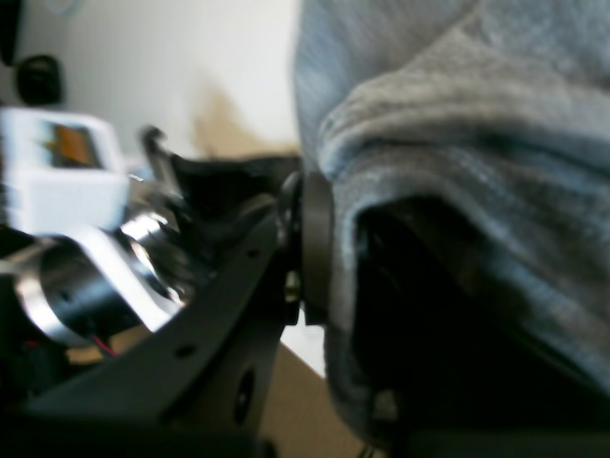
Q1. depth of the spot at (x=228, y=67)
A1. 25.4 cm

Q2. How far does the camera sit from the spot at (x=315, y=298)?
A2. 9.5 cm

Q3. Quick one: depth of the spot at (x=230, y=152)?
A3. 26.7 cm

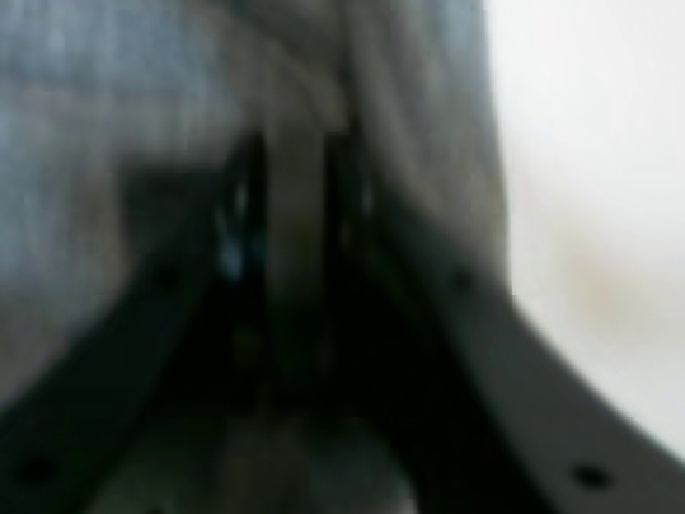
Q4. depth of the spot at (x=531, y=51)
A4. 12.7 cm

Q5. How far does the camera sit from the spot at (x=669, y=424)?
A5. 15.8 cm

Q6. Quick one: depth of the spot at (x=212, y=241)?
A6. 8.7 cm

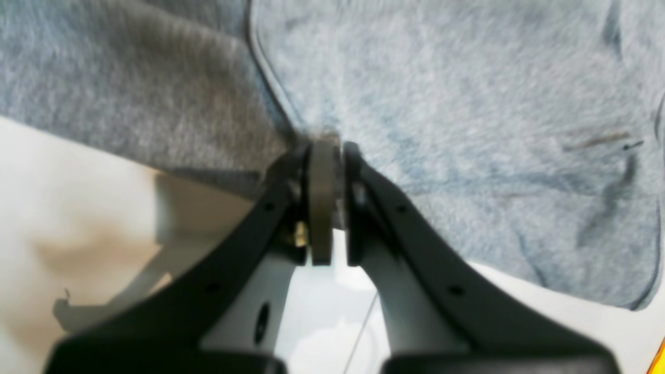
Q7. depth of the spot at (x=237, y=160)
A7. 11.9 cm

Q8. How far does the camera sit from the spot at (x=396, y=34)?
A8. 12.7 cm

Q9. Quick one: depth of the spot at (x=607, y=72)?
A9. 15.9 cm

